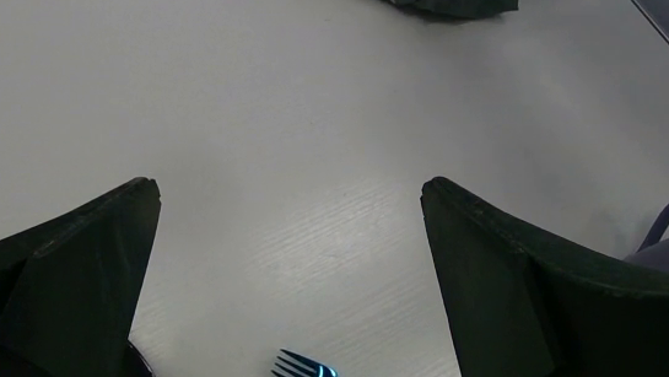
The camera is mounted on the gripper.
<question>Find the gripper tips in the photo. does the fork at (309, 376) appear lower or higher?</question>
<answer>Lower</answer>
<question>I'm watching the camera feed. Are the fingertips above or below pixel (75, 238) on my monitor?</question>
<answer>Above</answer>
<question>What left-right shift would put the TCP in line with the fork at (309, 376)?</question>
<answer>Right 6 mm</answer>
